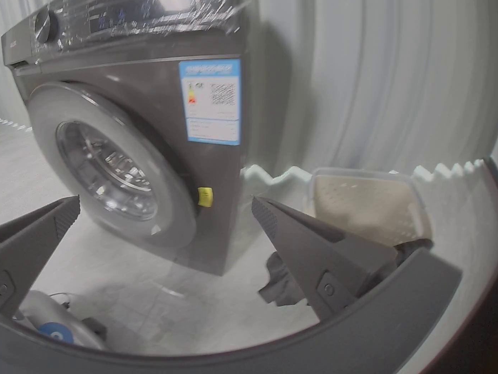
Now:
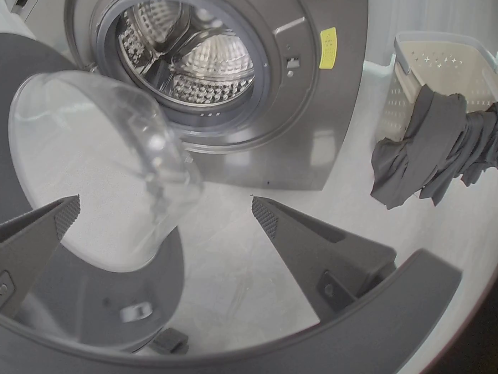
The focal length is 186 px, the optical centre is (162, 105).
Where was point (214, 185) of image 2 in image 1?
[135, 248]
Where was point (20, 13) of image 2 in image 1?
[13, 70]
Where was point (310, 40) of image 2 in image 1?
[193, 188]
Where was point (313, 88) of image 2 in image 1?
[197, 213]
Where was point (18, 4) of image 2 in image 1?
[13, 65]
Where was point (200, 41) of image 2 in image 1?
hidden
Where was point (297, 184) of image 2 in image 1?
[199, 267]
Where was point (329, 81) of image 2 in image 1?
[210, 213]
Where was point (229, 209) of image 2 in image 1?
[141, 271]
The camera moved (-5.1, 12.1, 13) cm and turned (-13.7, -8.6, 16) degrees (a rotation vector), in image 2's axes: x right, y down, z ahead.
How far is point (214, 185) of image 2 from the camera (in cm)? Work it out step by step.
In image 1: (135, 248)
Lens distortion: too large to triangulate
Estimated depth ≈ 61.5 cm
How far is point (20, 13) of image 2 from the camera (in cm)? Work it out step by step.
In image 1: (13, 70)
Lens distortion: too large to triangulate
Estimated depth ≈ 34.1 cm
